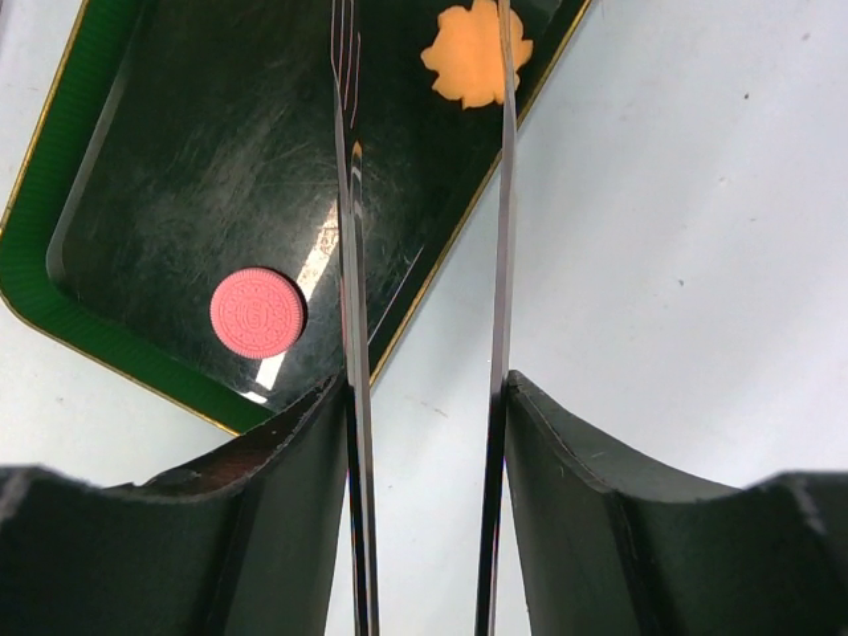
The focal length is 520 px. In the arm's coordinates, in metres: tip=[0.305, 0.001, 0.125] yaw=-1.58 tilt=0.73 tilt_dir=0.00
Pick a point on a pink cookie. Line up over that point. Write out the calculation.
Pink cookie: pixel (259, 314)
Where the gripper would land: (431, 321)
Gap right in the picture ≈ -0.083 m
Gap up in the picture ≈ 0.006 m
Picture right, in the arm's axes = (cos(yaw), sin(yaw)) = (cos(-1.58), sin(-1.58)) = (-0.009, -1.000)
Picture up, in the arm's axes = (-sin(yaw), cos(yaw)) = (1.000, -0.009)
Move = gap right · picture right + gap up · picture up = -0.083 · (-0.009, -1.000) + 0.006 · (1.000, -0.009) = (0.007, 0.083) m
Goal = tip + move = (0.305, 0.001) + (0.007, 0.083) = (0.312, 0.084) m
Length of the move = √(0.007² + 0.083²) = 0.083 m
Already lined up (within 0.02 m)? 0.083 ≥ 0.02, so no
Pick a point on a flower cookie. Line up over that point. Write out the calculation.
Flower cookie: pixel (473, 56)
Where the gripper would land: (431, 321)
Gap right in the picture ≈ 0.019 m
Gap up in the picture ≈ 0.116 m
Picture right, in the arm's axes = (cos(yaw), sin(yaw)) = (cos(-1.58), sin(-1.58)) = (-0.009, -1.000)
Picture up, in the arm's axes = (-sin(yaw), cos(yaw)) = (1.000, -0.009)
Move = gap right · picture right + gap up · picture up = 0.019 · (-0.009, -1.000) + 0.116 · (1.000, -0.009) = (0.116, -0.020) m
Goal = tip + move = (0.305, 0.001) + (0.116, -0.020) = (0.421, -0.019) m
Length of the move = √(0.116² + (-0.020)²) = 0.118 m
Already lined up (within 0.02 m)? 0.118 ≥ 0.02, so no
